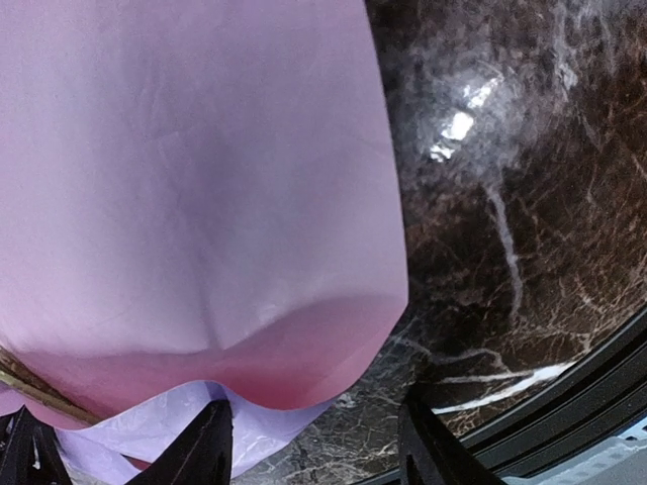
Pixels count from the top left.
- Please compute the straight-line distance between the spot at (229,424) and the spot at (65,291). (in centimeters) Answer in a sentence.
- That's roughly 6.8 cm.
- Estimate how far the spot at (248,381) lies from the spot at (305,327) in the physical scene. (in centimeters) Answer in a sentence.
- It comes to 3.0 cm.
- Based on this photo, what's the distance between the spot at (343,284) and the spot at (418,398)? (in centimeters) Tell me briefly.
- Straight line: 4.7 cm.
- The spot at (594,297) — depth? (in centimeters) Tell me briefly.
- Roughly 6.4 cm from the viewpoint.
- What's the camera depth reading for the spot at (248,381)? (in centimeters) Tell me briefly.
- Around 9.5 cm.
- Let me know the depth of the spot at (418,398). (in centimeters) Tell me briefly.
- 9.0 cm, roughly.
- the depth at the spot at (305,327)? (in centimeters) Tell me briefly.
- Close to 8.0 cm.
